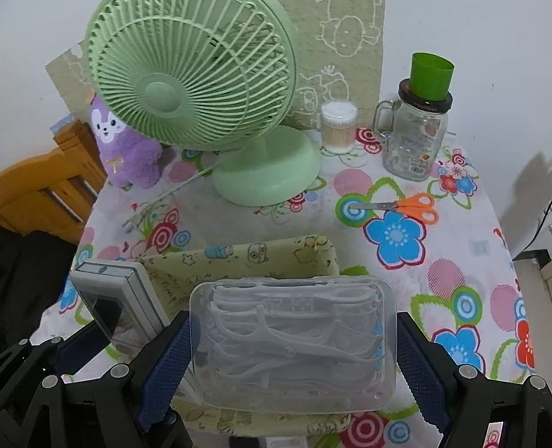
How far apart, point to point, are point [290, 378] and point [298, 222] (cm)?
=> 27.2 centimetres
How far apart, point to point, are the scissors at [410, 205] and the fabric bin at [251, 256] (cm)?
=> 24.4 centimetres
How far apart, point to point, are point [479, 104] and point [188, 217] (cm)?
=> 56.7 centimetres
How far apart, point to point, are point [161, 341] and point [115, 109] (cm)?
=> 25.3 centimetres
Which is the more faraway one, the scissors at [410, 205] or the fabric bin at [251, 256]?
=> The scissors
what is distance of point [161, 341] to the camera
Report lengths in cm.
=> 8.7 centimetres
